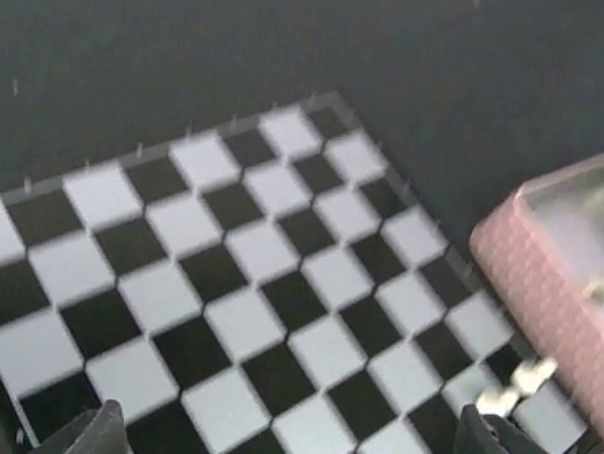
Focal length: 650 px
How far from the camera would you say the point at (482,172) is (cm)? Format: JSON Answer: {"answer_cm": 47.2}
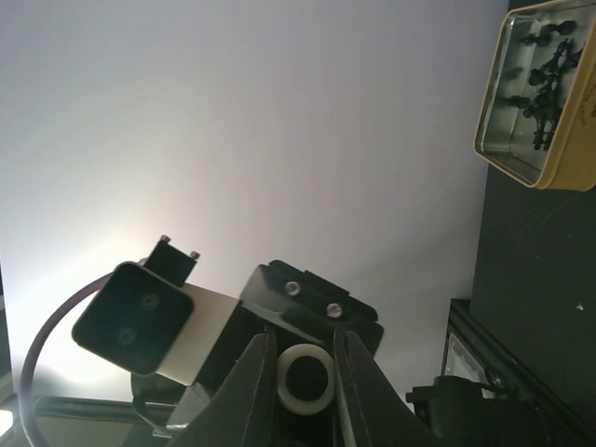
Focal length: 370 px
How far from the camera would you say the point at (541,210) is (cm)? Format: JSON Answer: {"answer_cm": 45.7}
